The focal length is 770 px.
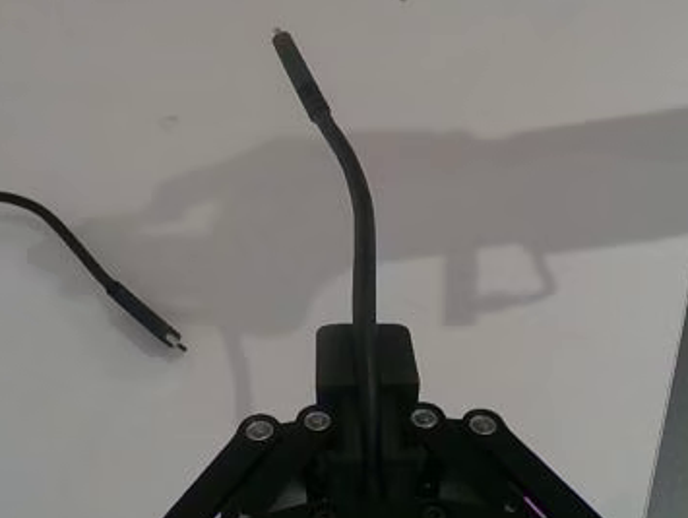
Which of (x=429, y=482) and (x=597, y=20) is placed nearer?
(x=429, y=482)

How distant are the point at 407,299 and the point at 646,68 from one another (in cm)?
16.0

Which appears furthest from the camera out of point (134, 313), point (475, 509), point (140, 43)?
point (140, 43)

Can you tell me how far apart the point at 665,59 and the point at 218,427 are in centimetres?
25.1

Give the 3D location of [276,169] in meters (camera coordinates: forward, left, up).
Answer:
(0.330, 0.029, 0.038)

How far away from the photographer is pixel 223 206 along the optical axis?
0.320m

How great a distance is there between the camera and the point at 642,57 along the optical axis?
343 millimetres

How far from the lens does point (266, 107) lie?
356mm

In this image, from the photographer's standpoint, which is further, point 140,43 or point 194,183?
point 140,43

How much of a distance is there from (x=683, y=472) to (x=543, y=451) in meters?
0.910

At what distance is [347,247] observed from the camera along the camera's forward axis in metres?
0.297

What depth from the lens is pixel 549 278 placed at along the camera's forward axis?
0.276m

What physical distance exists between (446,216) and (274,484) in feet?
0.589

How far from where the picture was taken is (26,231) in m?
0.328

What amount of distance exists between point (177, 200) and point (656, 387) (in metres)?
0.201

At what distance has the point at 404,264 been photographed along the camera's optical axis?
28.9 cm

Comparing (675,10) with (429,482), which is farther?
(675,10)

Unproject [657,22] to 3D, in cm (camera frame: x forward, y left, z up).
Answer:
(35.7, -14.6, 11.0)

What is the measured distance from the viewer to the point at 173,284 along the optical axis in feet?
0.977

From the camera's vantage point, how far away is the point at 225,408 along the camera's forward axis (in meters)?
0.260

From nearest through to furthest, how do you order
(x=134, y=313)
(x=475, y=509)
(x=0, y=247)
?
(x=475, y=509)
(x=134, y=313)
(x=0, y=247)

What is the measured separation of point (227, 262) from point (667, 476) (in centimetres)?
91.7

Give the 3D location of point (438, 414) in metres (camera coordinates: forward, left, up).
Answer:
(0.152, -0.019, -0.031)
